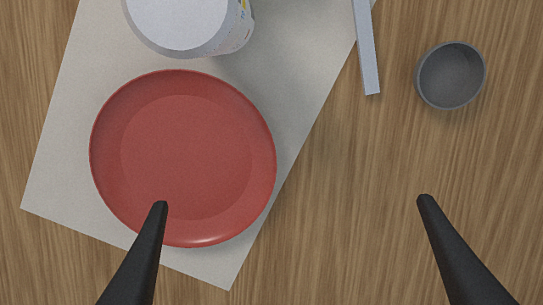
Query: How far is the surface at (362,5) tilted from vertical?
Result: 90°.
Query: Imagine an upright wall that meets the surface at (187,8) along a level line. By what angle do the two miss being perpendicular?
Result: 0°.
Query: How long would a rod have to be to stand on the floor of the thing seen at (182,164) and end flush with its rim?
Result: 0.012 m.
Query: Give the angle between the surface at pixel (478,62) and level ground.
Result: 84°.
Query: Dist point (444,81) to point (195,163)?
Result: 0.220 m.
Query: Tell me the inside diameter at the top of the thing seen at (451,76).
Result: 0.049 m.
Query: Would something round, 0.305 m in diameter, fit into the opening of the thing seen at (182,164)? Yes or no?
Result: No.
